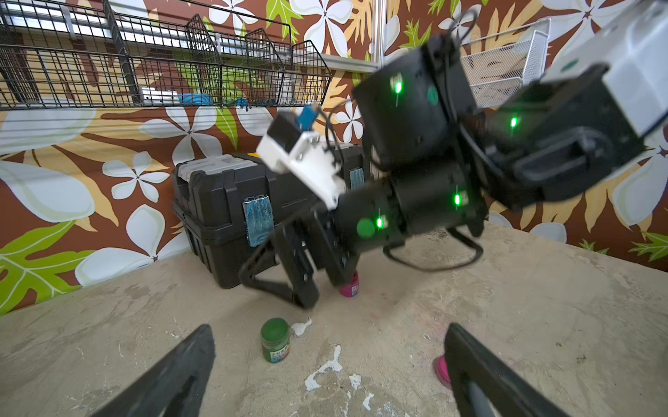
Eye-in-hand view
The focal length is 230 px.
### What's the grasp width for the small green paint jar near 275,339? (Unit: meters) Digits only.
0.033

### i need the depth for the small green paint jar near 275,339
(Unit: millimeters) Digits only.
271

